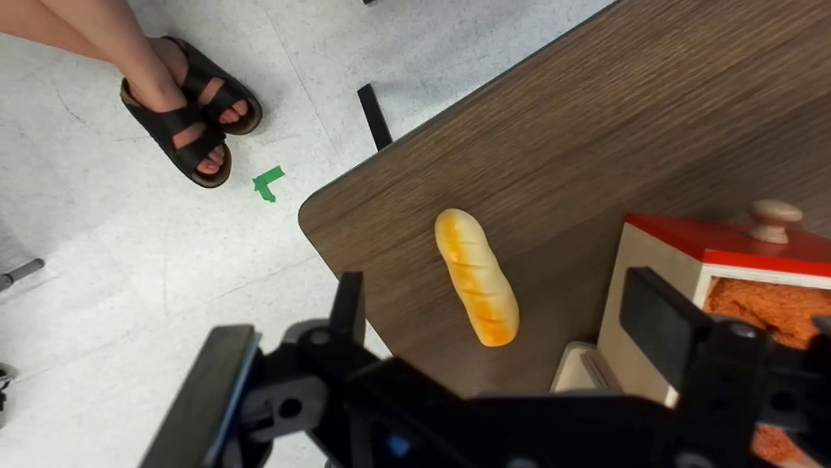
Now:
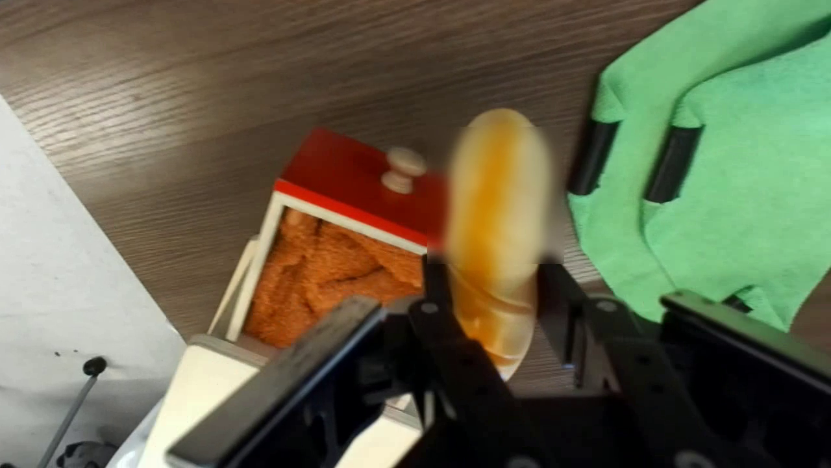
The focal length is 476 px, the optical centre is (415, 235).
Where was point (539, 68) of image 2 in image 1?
out of view
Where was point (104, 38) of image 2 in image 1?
[423, 189]
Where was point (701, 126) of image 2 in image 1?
out of view
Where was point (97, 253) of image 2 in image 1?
hidden
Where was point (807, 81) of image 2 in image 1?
out of view
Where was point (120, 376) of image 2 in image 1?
out of view
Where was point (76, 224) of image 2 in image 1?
hidden
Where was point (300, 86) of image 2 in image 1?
[610, 179]
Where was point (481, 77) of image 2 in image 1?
[791, 121]
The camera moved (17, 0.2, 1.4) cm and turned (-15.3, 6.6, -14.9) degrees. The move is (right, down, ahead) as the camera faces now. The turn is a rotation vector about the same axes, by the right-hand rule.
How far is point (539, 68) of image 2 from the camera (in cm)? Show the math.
Same point in image 1: out of view, so can't triangulate
Depth by eye ~ 26.5 cm
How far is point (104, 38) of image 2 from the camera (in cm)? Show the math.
Same point in image 1: (423, 189)
Lens distortion: small
Corrected for the turn = (423, 189) rotated by (15.3, -6.6, 14.9) degrees = (397, 52)
Parallax in x = 397 - 104 = 293 px
Pixels from centre = 397 - 415 = -18 px
Depth = (focal length * move right - pixels from centre * move ahead) / parallax = (476 * 17 - (-18) * 1.4) / 293 = (8092 - (-25.2)) / 293 = 8117.2 / 293 = 27.7 cm
